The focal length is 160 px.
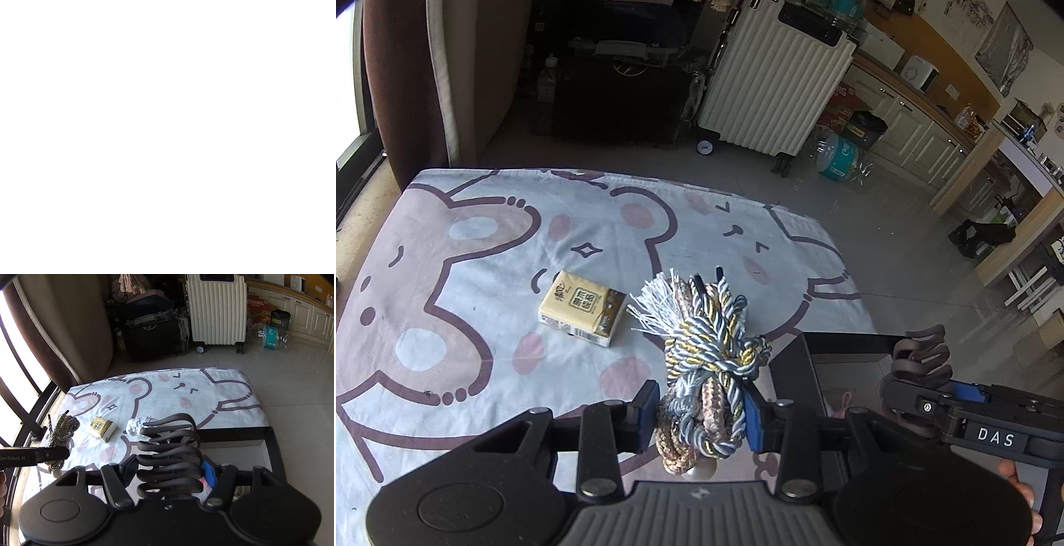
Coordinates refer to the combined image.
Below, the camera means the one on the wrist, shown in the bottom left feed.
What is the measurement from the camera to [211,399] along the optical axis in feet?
1.344

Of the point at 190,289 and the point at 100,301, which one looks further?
the point at 100,301

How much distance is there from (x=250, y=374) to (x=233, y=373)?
0.351m

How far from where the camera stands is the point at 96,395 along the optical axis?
507mm

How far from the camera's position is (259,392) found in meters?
0.635

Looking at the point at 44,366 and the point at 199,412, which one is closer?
the point at 199,412

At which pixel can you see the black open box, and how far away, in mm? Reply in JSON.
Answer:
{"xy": [269, 437], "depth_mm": 256}

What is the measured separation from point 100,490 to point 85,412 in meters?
0.285

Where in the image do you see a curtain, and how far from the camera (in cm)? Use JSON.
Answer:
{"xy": [62, 326], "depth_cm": 42.8}

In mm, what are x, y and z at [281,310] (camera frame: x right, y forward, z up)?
(932, 802, 913)

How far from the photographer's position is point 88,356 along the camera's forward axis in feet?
2.133

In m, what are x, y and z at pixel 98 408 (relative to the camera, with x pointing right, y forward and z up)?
(-0.231, 0.461, 0.036)

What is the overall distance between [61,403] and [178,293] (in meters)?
1.192

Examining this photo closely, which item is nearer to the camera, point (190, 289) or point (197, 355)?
point (190, 289)

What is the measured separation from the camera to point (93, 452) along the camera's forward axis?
35.3 centimetres

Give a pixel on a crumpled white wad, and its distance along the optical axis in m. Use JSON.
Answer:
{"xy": [135, 426], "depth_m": 0.335}

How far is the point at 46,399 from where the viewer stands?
0.566m

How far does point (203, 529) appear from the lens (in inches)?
1.66

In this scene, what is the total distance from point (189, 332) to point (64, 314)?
72.5 centimetres

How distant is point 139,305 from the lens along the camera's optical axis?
726 mm
